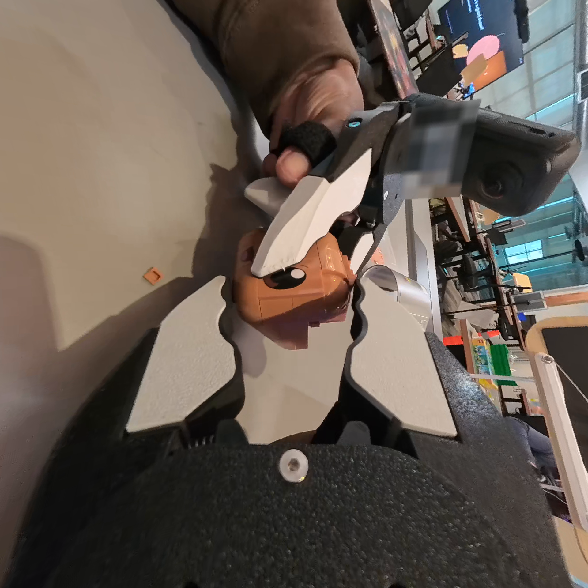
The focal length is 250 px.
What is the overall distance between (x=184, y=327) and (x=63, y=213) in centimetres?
9.5

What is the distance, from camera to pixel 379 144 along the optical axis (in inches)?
5.52

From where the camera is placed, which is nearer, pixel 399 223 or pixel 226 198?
pixel 226 198

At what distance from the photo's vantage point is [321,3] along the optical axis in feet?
0.540

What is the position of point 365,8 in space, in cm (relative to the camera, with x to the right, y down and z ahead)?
(11.4, -45.3, 39.1)

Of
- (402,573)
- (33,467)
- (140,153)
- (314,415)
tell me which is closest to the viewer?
(402,573)

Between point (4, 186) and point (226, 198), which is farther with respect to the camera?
point (226, 198)

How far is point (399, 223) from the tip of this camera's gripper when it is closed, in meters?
0.447

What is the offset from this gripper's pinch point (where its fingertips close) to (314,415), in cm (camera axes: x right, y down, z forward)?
(1.8, 11.6, 7.4)

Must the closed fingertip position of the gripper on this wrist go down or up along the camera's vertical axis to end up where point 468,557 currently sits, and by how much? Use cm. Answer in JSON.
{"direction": "down", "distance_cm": 5.1}

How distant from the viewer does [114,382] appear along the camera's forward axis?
70mm

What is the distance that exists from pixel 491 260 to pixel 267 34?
4.484 metres

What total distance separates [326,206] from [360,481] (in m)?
0.109

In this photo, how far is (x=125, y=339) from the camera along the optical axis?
129mm

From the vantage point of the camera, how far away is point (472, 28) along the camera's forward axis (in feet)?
13.022

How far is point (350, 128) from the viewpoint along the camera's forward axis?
4.85 inches

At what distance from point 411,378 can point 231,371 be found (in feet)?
0.176

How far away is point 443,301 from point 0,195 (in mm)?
4726

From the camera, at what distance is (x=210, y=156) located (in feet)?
0.634

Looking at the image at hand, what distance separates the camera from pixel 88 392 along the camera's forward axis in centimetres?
11.4

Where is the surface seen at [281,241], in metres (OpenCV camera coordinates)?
(-0.006, -0.025, 0.116)

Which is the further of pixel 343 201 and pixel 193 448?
pixel 343 201

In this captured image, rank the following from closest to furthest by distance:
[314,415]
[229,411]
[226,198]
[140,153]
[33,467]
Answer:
[229,411] → [33,467] → [140,153] → [226,198] → [314,415]

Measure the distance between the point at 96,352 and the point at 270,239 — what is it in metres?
0.101

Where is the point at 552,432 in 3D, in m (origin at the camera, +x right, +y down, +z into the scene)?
(0.362, 0.194, 0.345)

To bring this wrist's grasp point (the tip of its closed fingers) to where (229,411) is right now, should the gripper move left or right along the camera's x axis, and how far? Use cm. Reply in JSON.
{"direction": "left", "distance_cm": 1.9}

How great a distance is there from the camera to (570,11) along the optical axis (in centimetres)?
414.4
